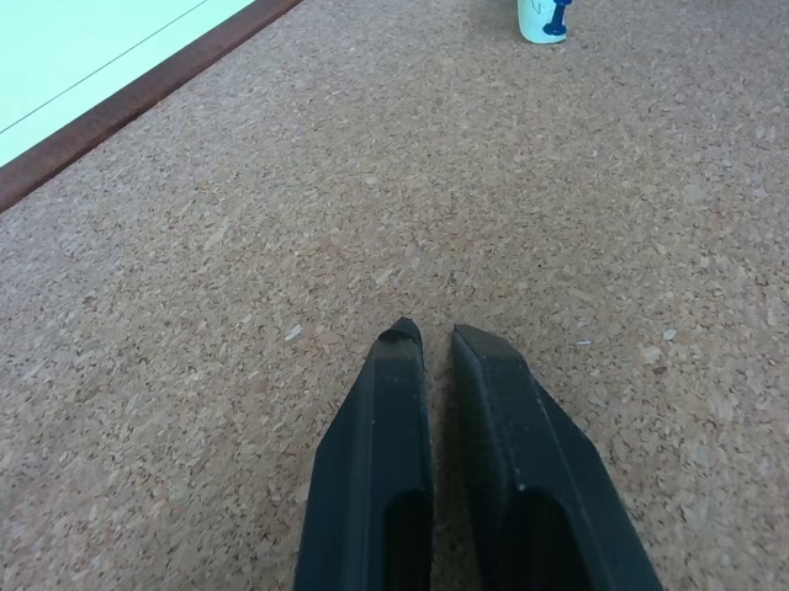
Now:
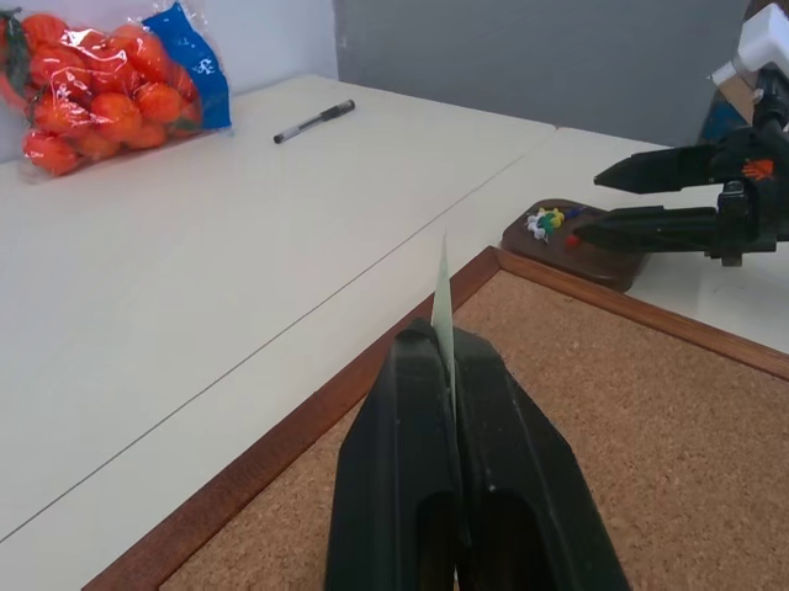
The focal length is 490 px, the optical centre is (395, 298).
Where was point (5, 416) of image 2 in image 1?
out of view
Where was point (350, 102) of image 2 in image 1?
out of view
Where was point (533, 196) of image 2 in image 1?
out of view
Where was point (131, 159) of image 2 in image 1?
out of view
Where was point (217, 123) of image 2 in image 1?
out of view
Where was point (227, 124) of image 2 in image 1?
out of view
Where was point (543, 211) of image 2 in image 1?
out of view
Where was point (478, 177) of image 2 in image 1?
out of view
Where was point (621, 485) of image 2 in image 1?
[504, 60]
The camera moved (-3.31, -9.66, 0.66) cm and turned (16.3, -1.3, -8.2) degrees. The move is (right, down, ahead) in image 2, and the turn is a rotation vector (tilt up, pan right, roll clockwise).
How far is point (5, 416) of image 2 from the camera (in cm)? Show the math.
Match in image 1: out of view, so can't triangulate
Estimated depth ≈ 21.7 cm
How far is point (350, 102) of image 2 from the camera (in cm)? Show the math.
Match in image 1: out of view, so can't triangulate
Estimated depth ≈ 58.5 cm
